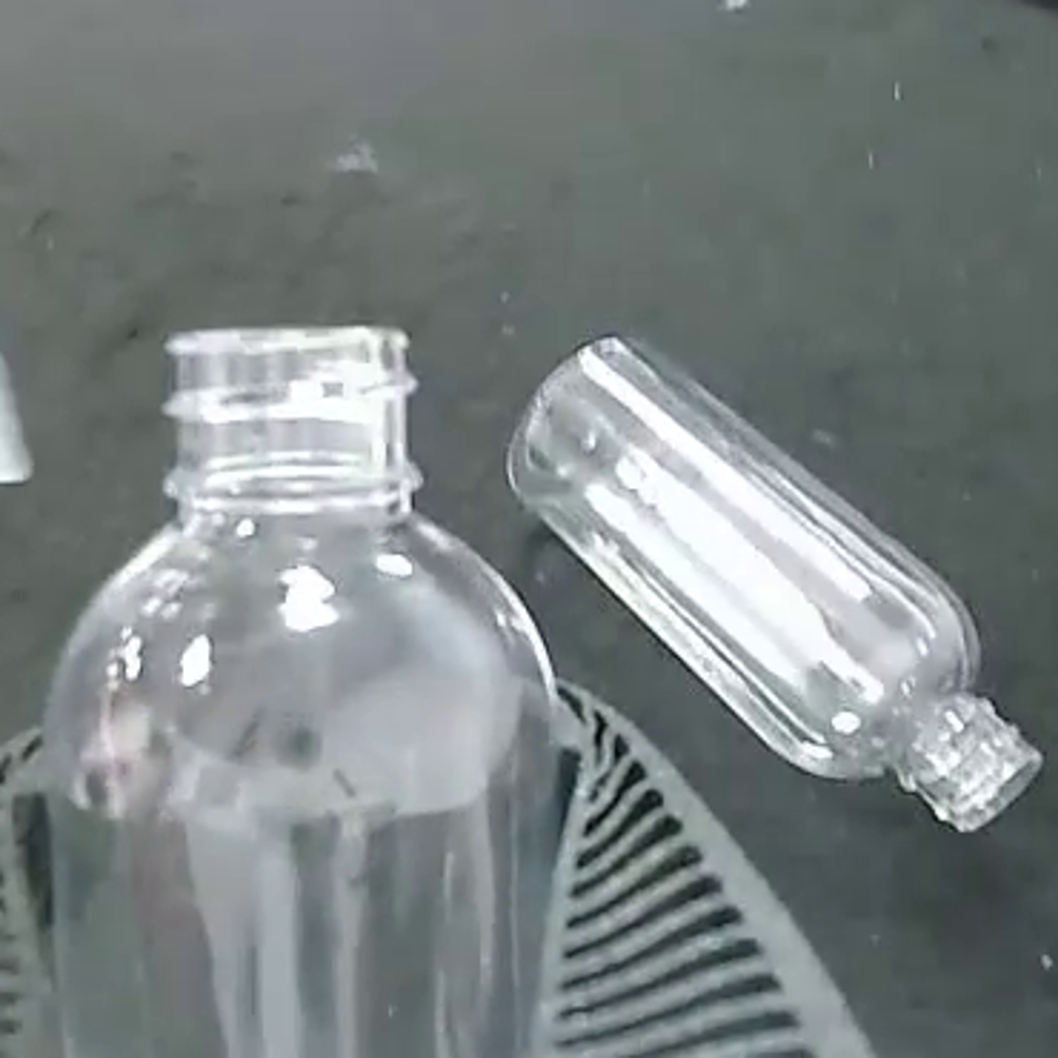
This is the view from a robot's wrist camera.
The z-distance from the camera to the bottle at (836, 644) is 22.5 cm.
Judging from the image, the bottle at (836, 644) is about 11.3 cm long.
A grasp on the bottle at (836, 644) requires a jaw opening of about 4.1 cm.
